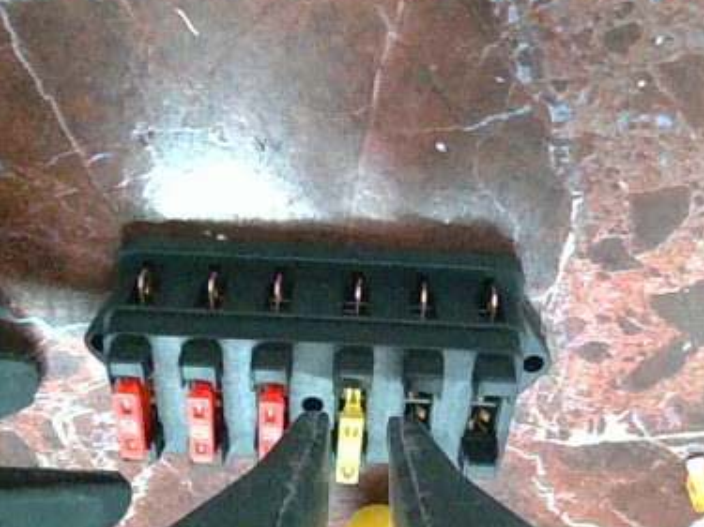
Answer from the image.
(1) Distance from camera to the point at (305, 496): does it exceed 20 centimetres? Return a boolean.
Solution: False
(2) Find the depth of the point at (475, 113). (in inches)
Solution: Depth: 6.1 inches.
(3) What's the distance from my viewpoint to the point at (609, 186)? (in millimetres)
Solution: I'd say 163 millimetres.
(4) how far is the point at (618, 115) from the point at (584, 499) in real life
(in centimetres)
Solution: My estimate is 11.6 centimetres.
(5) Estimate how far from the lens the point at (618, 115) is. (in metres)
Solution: Close to 0.155 metres.
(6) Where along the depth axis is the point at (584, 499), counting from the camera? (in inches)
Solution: 8.3 inches.
